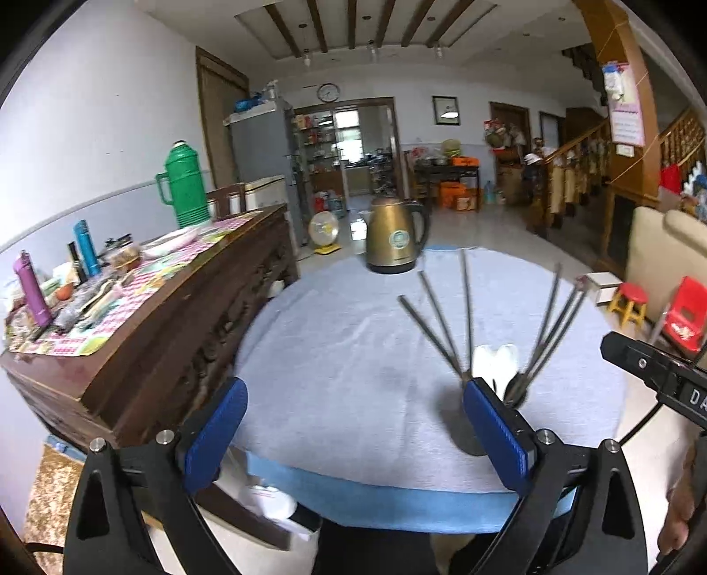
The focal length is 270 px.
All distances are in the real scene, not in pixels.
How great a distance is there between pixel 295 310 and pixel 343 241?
2483 millimetres

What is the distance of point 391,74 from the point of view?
3.22 m

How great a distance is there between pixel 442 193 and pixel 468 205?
1.481ft

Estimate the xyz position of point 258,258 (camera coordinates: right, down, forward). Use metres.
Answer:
(-0.256, -0.124, 0.710)

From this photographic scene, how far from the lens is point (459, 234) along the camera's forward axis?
112.25 inches

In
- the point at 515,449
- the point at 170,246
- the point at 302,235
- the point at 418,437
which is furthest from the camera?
the point at 302,235

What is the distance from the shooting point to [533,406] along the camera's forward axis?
0.31 metres

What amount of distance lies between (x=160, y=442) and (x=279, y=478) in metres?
0.28

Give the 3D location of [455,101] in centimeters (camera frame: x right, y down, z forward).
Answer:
(175.7, -343.8, 342.1)

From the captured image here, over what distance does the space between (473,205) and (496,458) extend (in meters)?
4.51

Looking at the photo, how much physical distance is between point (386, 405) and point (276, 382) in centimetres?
19.1

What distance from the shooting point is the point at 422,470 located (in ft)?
0.89

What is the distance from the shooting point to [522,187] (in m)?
3.69

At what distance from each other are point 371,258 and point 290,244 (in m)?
0.42

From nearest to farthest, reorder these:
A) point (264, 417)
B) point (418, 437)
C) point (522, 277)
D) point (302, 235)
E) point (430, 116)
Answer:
1. point (418, 437)
2. point (264, 417)
3. point (522, 277)
4. point (302, 235)
5. point (430, 116)

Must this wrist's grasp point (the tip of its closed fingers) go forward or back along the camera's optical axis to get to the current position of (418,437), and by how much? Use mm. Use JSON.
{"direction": "forward", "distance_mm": 185}

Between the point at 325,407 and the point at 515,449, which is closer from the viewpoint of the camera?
the point at 515,449

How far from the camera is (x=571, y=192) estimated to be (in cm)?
221.7

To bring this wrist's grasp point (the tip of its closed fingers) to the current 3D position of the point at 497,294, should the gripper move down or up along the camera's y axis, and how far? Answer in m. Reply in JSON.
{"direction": "up", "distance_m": 0.058}

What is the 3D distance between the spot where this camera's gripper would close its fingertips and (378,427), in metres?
0.25

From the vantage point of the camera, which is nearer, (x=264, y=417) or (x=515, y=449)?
(x=515, y=449)

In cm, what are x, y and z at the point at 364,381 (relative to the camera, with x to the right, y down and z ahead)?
(2.0, 12.2, 41.9)

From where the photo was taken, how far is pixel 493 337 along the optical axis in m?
0.46

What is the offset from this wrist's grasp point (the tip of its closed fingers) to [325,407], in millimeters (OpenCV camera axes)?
(-39, 118, 251)

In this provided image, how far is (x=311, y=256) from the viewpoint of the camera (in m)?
2.69

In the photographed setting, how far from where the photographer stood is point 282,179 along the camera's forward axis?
2.36 meters
